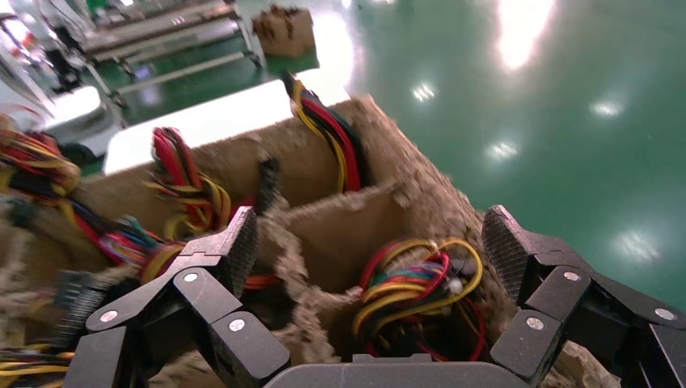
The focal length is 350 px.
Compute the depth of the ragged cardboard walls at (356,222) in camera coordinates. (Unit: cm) 25.2 centimeters
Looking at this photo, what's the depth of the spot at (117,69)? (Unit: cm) 311.1 centimeters
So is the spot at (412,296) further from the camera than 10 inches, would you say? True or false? false
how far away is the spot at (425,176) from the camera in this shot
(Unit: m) 0.219 meters
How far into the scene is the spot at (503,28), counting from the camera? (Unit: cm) 261.4 centimeters
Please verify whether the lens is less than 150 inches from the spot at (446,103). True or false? true
